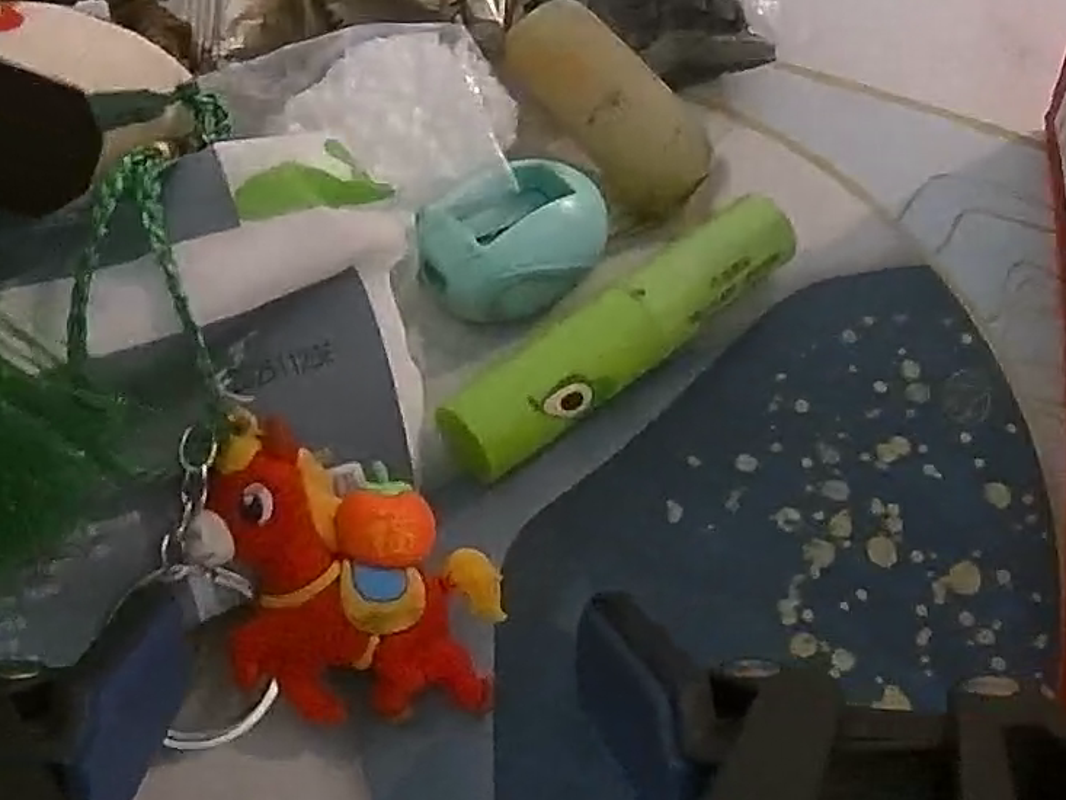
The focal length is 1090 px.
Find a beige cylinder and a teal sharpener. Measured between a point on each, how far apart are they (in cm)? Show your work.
Beige cylinder: pixel (605, 101), depth ≈ 21.5 cm
Teal sharpener: pixel (511, 246), depth ≈ 19.9 cm
Difference across the image ≈ 3.9 cm
Depth difference = 21.5 − 19.9 = 1.6 cm
Distance = √(difference across the image² + depth difference²) = √(3.9² + 1.6²) = 4.2 cm
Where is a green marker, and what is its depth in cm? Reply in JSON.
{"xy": [612, 348], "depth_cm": 18.9}
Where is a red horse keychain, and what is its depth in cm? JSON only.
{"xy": [351, 595], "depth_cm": 15.7}
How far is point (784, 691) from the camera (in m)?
0.09
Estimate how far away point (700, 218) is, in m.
0.23
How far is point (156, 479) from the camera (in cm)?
15.3
